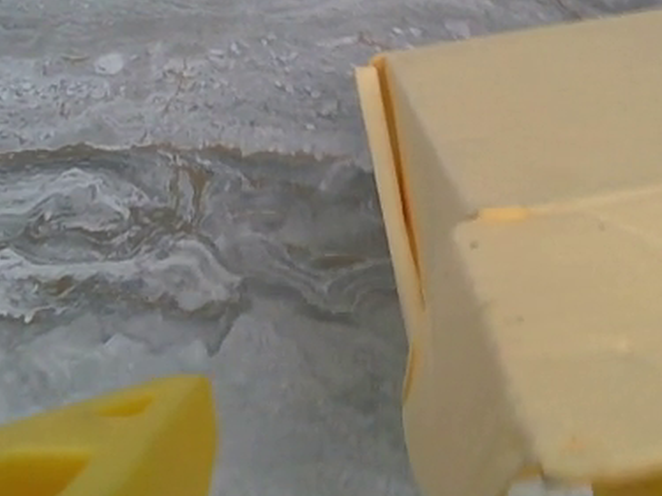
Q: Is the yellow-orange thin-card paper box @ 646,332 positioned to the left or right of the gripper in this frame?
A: Right, judging by the image.
